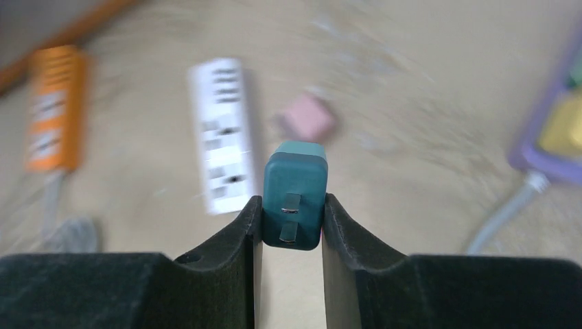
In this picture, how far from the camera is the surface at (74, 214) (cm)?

38.9 cm

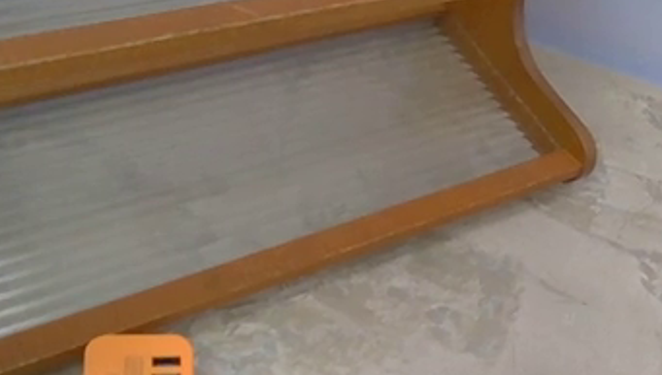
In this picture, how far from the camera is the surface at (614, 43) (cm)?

65.3 cm

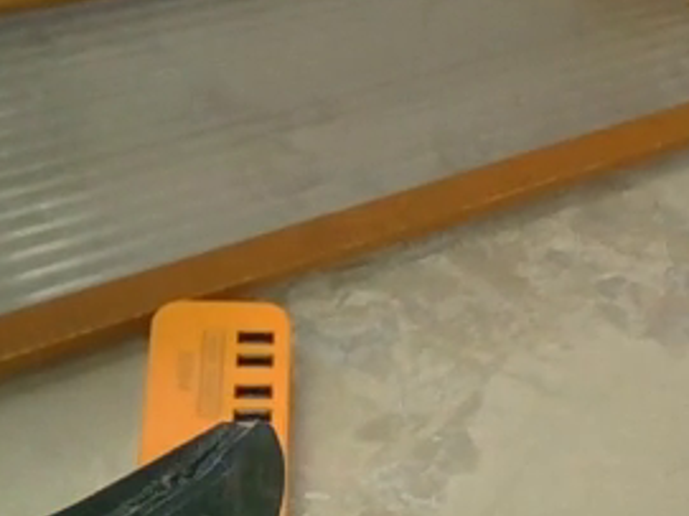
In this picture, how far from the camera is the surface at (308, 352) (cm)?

44.8 cm

